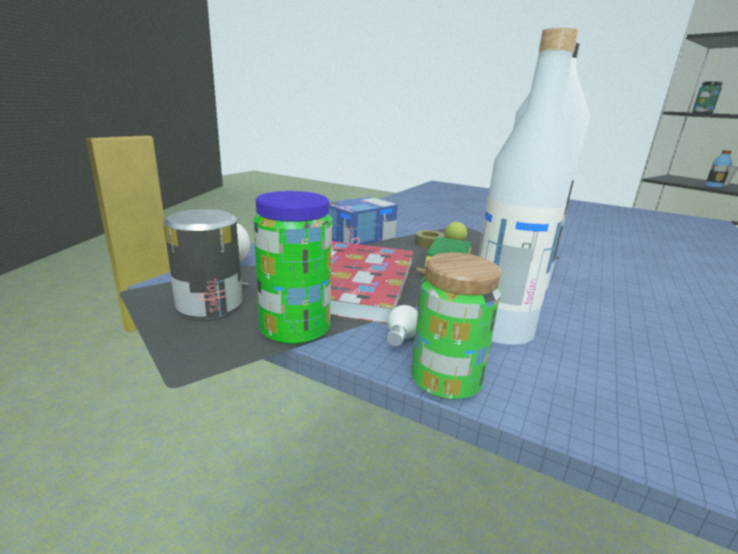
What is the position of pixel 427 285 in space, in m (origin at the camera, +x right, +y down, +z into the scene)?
(0.048, 0.007, 0.336)

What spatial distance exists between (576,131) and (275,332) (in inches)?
16.68

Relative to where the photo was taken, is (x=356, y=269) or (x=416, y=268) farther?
(x=416, y=268)

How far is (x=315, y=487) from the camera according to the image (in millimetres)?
1226

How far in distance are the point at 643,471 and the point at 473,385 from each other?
0.13 metres

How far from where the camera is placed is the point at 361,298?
0.48m

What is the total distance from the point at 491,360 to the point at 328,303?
0.18m

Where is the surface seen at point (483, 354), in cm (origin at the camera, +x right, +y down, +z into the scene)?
(9.5, 6.4, 34.2)

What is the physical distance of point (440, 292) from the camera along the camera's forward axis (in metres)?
0.32

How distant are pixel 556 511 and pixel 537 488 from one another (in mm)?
79

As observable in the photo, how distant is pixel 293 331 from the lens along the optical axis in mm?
412

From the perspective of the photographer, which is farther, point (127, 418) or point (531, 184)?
point (127, 418)

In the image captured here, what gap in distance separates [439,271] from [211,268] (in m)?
0.25

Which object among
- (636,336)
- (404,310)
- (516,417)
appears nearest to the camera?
(516,417)

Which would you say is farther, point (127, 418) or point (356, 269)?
point (127, 418)

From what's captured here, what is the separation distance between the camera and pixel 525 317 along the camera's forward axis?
0.44m

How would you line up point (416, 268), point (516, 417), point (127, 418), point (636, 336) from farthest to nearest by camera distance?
1. point (127, 418)
2. point (416, 268)
3. point (636, 336)
4. point (516, 417)

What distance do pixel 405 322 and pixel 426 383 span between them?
0.272ft

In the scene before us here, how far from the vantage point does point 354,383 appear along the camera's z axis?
1.281 feet

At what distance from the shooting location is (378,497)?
47.57 inches

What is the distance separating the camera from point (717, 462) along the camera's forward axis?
12.09 inches

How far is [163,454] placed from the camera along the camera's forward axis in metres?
1.31

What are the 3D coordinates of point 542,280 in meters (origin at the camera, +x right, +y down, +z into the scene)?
(0.180, 0.003, 0.425)
